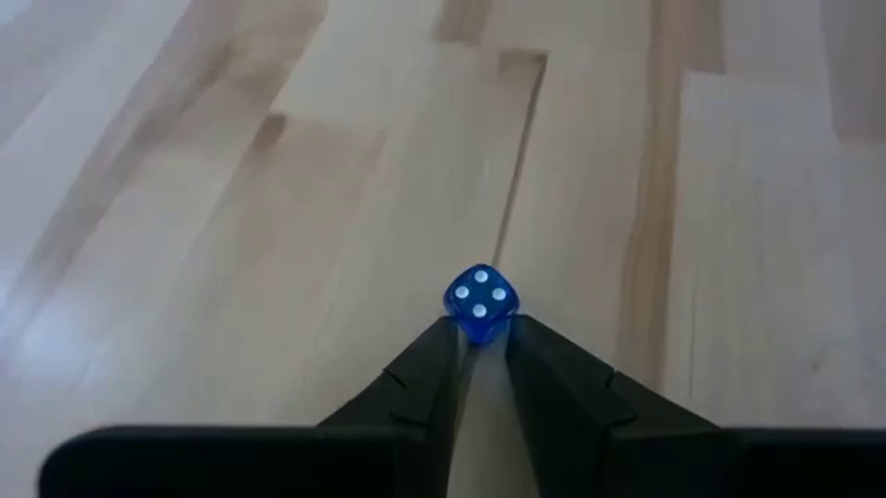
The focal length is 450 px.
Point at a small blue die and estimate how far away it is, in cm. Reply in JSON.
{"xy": [482, 303], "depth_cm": 10.5}
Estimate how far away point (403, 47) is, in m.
0.153
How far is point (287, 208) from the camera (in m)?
0.127
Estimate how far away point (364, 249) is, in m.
0.120
